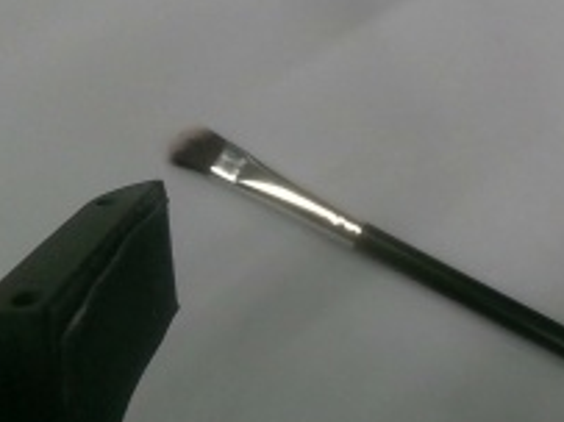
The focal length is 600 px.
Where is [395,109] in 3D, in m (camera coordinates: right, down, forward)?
(0.031, -0.028, 0.160)

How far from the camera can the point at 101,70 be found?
0.164 m

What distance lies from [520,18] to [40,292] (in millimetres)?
152

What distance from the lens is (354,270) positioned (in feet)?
0.491

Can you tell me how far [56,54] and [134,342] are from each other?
0.110 meters

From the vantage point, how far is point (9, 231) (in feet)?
0.503

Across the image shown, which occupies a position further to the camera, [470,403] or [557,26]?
[557,26]

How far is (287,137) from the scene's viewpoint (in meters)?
0.159

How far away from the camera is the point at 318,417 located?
14.1 centimetres

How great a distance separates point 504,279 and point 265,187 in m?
0.065

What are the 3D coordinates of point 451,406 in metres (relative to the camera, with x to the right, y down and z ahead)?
(0.040, 0.046, 0.141)

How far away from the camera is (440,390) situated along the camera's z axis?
0.142 meters

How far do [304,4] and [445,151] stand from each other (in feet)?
0.191

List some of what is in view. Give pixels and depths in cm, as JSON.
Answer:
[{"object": "black brush", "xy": [418, 265], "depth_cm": 14.8}]

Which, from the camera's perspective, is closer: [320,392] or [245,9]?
[320,392]

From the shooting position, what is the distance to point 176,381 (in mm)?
144

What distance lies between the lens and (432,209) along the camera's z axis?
0.503 feet
